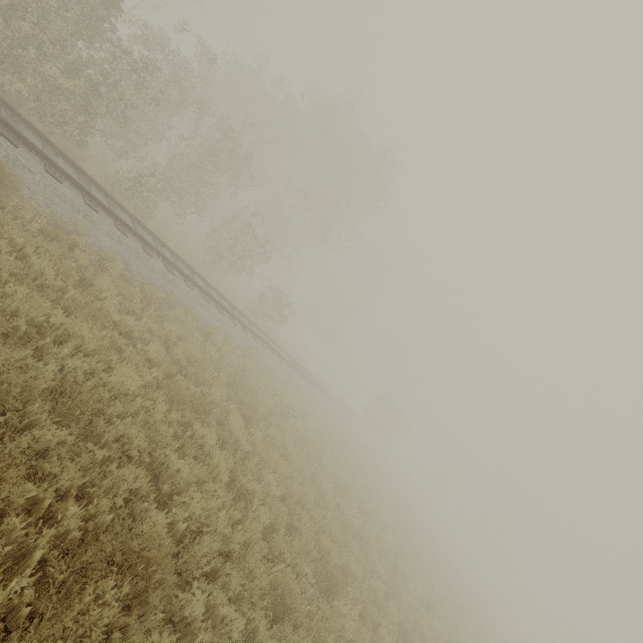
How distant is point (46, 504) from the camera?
129 inches

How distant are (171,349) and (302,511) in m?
5.06

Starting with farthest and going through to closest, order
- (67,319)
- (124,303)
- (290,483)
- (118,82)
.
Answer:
(118,82) → (290,483) → (124,303) → (67,319)

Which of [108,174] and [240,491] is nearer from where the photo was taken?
[240,491]

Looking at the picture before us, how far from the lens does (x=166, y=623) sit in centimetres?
373

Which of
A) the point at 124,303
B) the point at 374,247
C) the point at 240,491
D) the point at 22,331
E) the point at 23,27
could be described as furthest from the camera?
the point at 374,247

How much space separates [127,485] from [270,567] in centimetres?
333

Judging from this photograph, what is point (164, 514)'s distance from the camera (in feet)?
15.0

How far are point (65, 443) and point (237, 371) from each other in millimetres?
7290

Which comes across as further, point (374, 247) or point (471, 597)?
point (374, 247)

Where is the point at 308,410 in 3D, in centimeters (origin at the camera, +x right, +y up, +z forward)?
(-69, -490, 1773)

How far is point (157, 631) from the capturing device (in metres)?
3.50

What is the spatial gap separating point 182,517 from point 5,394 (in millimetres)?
2639

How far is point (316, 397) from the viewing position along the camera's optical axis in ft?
73.8

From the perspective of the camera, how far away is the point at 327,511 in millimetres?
9305

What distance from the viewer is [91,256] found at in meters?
7.76

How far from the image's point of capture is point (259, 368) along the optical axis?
555 inches

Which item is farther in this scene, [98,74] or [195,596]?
[98,74]

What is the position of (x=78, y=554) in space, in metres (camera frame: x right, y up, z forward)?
(-2.34, -2.24, 3.10)

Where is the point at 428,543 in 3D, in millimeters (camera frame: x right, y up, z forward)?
(7093, -14686, 21312)
